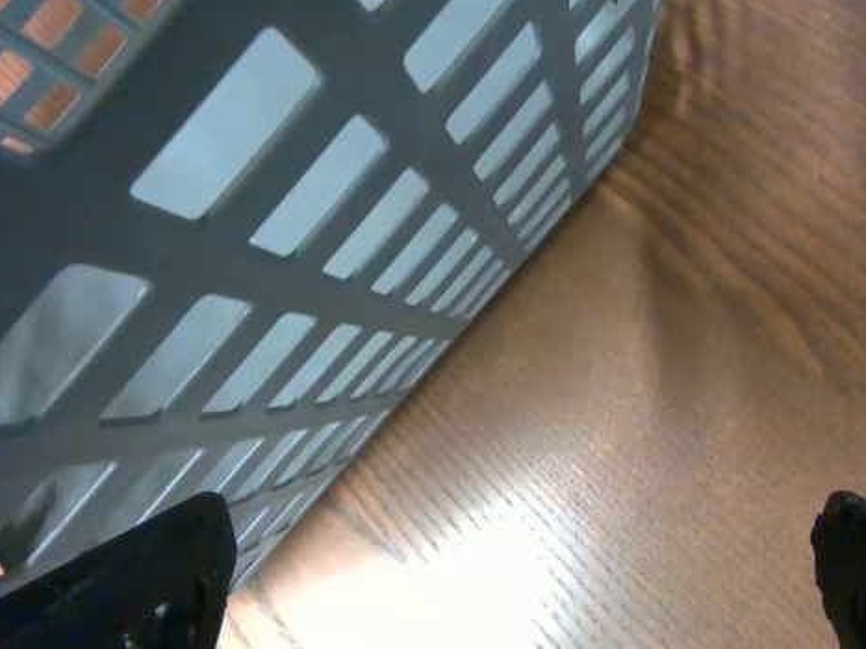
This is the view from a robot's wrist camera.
how far sideways is the grey basket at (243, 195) from the tool tip
I need it in centimeters.
3.6 cm left
How far should I advance the hand so its fingertips are level with the grey basket (centimeters)?
0.9 cm
In the picture from the camera on the wrist, what's the up/down difference between the grey basket and the gripper's direction line (centimeters)?
5.1 cm up
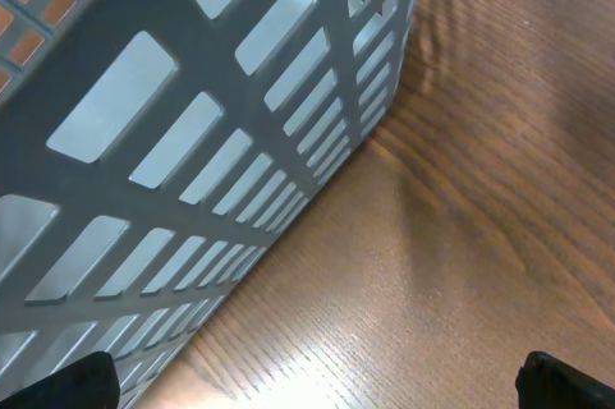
how far sideways is the grey basket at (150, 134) from the tool tip
I need it in centimeters.
3.2 cm left
How far should I advance the hand so its fingertips are level with the grey basket (centimeters)?
1.3 cm
In the picture from the camera on the wrist, what's the up/down difference between the grey basket and the gripper's direction line (centimeters)?
5.3 cm up
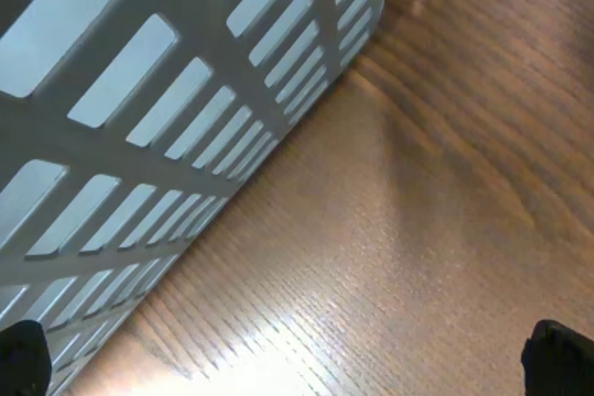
how far sideways is the grey basket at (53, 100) from the tool tip
I need it in centimeters.
3.8 cm left
How far should I advance the hand so its fingertips are level with the grey basket (centimeters)?
1.0 cm
In the picture from the camera on the wrist, what's the up/down difference between the grey basket and the gripper's direction line (centimeters)?
4.7 cm up
